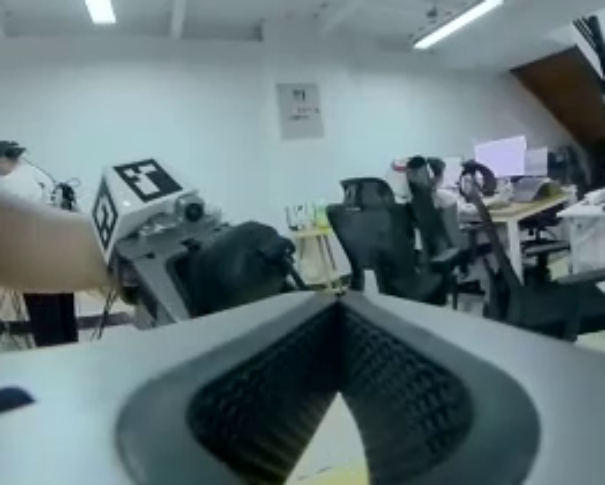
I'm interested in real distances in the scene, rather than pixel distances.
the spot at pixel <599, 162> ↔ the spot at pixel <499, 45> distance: 3.76 metres
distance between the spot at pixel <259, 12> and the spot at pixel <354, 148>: 1.74 metres
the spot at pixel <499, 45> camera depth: 3.31 metres
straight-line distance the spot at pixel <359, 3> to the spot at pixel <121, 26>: 2.31 metres
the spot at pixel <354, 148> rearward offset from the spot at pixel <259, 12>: 0.62 metres
